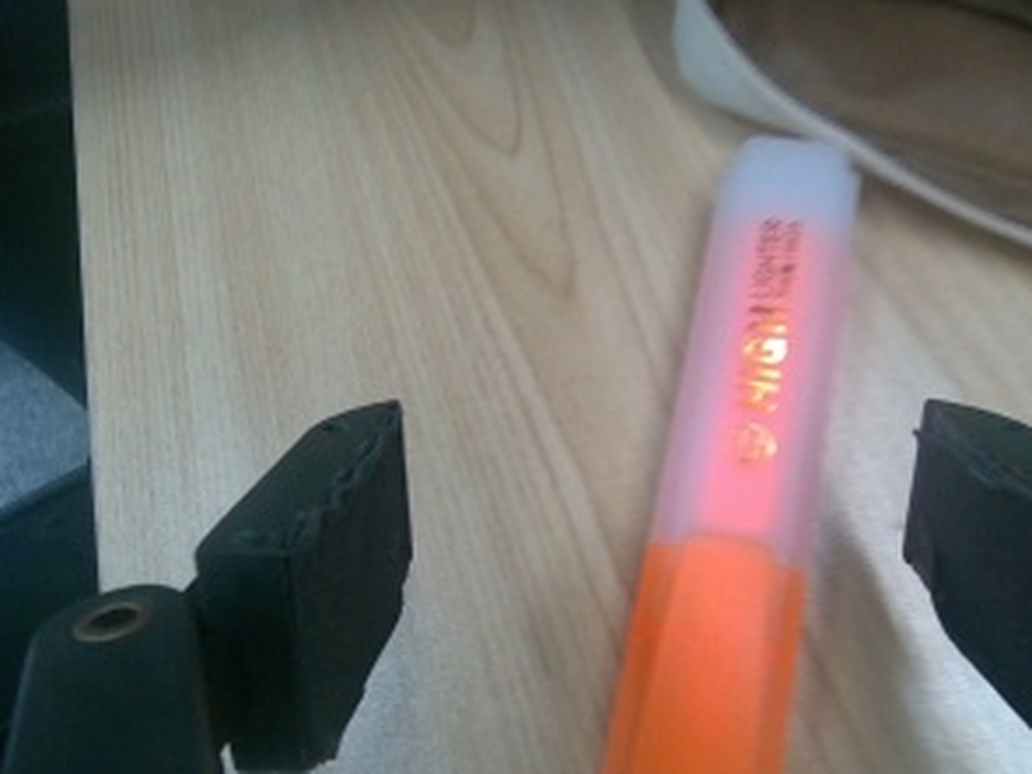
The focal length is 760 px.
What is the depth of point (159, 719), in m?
0.05
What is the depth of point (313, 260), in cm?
16.2
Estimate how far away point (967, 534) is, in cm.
8.3
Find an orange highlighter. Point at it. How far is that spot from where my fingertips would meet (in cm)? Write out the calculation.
Where the fingertips would meet: at (653, 449), depth: about 11.2 cm
Orange highlighter: at (694, 747), depth: about 10.0 cm
Forward = object depth - fingertip depth = 10.0 - 11.2 = -1.2 cm
Right of the fingertips: about 0.5 cm
Down from the fingertips: about 3.9 cm
Total distance = sqrt(forward^2 + right^2 + down^2) = sqrt((-1.2)^2 + 0.5^2 + 3.9^2) = 4.1 cm
